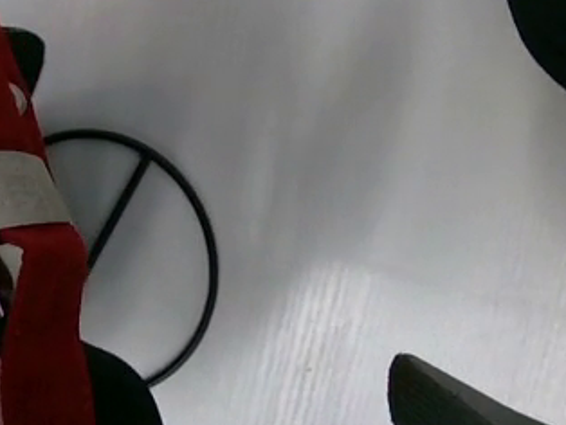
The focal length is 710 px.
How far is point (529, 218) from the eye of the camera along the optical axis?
0.320m

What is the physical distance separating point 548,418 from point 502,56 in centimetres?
16.0

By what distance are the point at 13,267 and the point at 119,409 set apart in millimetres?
36

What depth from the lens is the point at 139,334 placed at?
0.360m

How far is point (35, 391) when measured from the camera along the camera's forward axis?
12.3cm

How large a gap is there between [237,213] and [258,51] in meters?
0.076

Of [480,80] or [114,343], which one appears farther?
[114,343]

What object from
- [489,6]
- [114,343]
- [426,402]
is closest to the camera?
[426,402]

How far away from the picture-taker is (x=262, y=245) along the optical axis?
34.4 centimetres

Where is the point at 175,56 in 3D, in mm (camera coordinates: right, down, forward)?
(-52, -75, 344)

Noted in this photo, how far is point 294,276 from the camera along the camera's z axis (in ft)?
1.122

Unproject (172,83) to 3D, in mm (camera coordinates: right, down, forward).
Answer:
(-54, -62, 346)

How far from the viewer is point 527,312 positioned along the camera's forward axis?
323 millimetres

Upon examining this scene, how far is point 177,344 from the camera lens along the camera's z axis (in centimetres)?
35.7

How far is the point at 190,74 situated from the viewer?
0.344 meters

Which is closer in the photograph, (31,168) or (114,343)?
(31,168)

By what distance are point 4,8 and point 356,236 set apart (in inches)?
8.44

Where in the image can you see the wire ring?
[154, 249]
